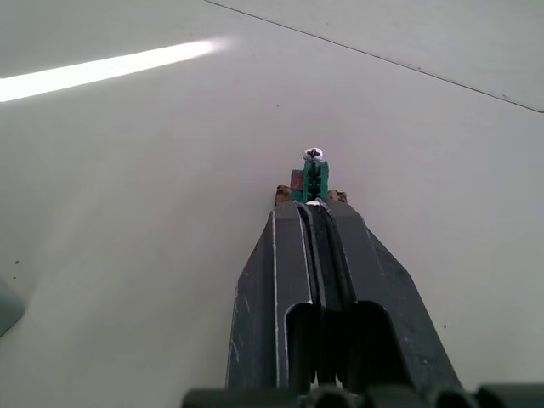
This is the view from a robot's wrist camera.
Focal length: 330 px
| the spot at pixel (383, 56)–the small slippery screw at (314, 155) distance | 10.1 cm |
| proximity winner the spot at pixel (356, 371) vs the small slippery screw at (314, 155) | The spot at pixel (356, 371) |
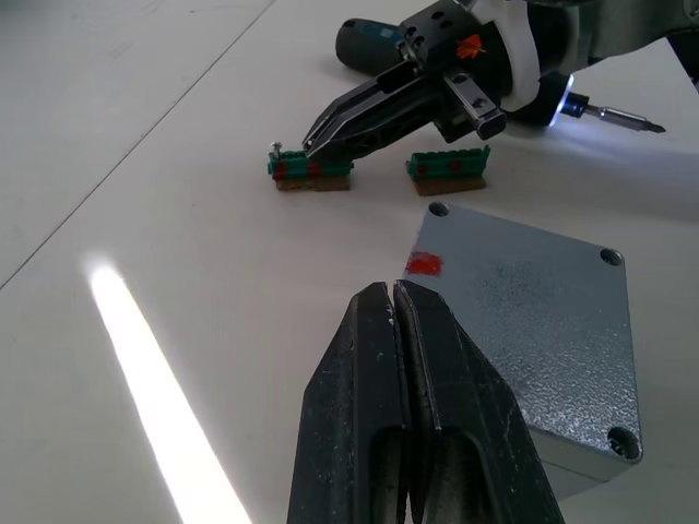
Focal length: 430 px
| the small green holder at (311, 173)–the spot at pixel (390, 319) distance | 17.1 cm |
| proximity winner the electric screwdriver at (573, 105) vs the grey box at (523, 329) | The grey box |
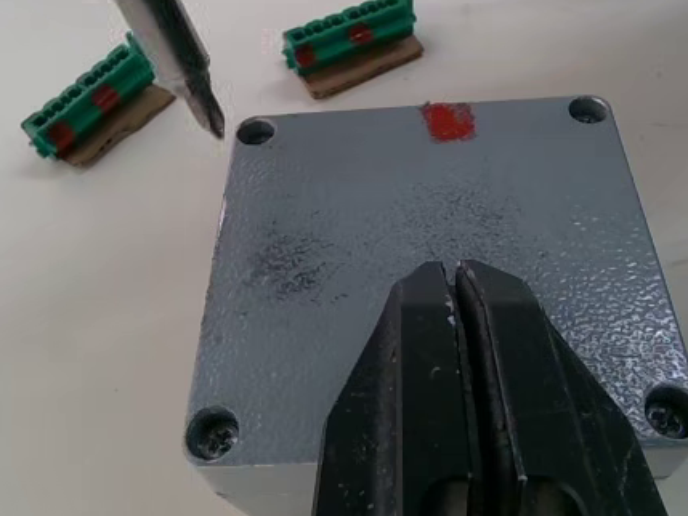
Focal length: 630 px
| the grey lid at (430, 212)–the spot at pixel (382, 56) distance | 11.7 cm |
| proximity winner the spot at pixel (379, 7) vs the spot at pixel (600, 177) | The spot at pixel (600, 177) |
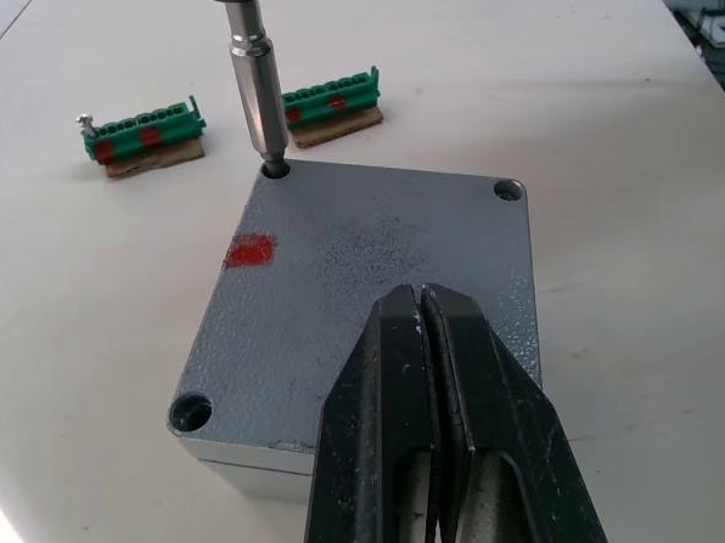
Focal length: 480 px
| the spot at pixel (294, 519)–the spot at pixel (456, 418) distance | 8.5 cm |
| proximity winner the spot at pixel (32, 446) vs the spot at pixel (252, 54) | The spot at pixel (252, 54) |
